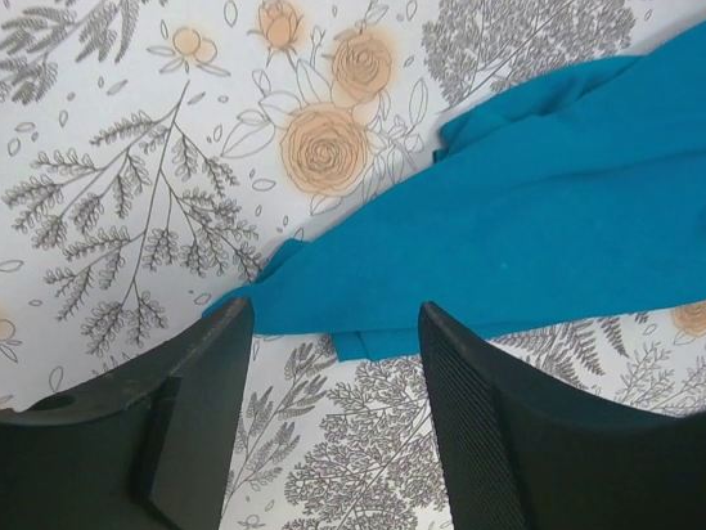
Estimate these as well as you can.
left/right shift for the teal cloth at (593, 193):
Right by 122 millimetres
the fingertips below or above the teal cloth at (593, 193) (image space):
Below
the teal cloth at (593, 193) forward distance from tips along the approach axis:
90 millimetres
